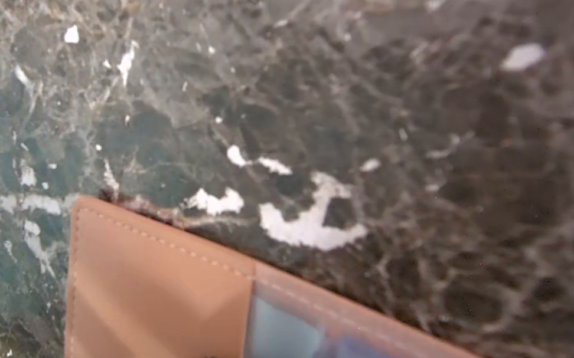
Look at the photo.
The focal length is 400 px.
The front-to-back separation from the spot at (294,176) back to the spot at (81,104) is two centimetres.
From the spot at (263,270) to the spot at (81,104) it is seven centimetres.
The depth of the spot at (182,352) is ten centimetres.
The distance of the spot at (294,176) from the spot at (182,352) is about six centimetres.
